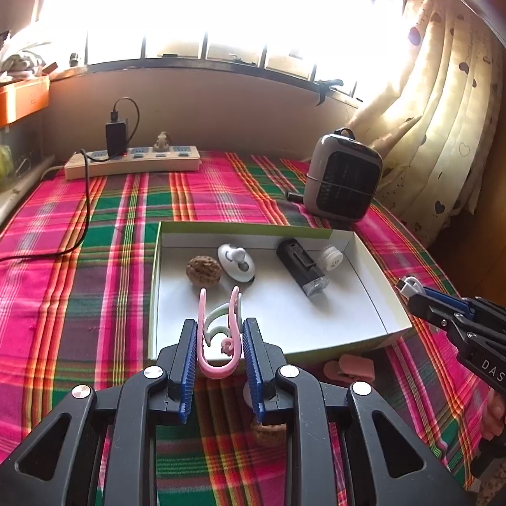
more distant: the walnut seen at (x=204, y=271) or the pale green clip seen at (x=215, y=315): walnut
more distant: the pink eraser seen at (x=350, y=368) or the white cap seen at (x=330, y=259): white cap
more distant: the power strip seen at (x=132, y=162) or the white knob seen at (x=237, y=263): power strip
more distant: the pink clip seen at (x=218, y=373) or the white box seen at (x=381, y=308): white box
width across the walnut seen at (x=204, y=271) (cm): 3.0
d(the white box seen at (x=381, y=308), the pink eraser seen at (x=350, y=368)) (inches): 4.3
